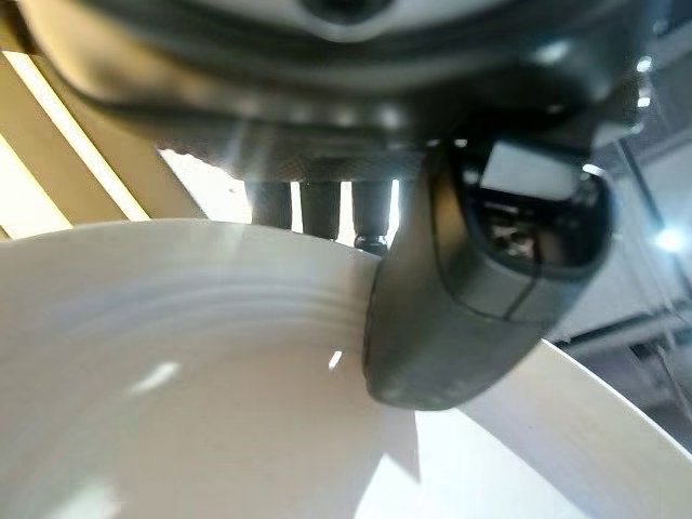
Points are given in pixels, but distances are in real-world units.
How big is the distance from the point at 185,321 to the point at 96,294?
0.065 feet

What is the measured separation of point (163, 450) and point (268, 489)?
1.05 inches

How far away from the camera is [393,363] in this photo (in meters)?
0.074

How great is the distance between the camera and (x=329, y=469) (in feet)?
0.284

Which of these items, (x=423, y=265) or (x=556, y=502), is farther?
(x=556, y=502)

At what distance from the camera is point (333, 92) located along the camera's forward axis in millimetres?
49

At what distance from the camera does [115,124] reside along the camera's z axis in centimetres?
6.1

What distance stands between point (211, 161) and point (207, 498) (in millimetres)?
77

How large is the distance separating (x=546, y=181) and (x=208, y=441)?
0.305 feet

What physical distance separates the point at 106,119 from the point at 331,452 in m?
0.091

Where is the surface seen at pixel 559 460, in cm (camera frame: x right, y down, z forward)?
(6.2, 5.8, 10.2)

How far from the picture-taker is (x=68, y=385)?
0.072 m

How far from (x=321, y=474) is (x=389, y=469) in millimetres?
19

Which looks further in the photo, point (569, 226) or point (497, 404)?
point (497, 404)

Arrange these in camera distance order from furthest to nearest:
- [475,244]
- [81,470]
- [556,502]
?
1. [556,502]
2. [81,470]
3. [475,244]

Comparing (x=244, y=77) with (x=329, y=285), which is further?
(x=329, y=285)

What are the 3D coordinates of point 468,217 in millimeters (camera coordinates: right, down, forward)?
(16, -8, 47)

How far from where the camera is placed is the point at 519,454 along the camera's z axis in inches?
4.13

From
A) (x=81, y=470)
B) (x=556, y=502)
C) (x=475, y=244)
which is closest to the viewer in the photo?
(x=475, y=244)

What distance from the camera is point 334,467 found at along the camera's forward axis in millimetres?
87

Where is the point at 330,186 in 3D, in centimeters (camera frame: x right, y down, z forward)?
(-0.9, -2.7, 10.0)

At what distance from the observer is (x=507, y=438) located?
0.106 m

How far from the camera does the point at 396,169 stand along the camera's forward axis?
7.1 cm
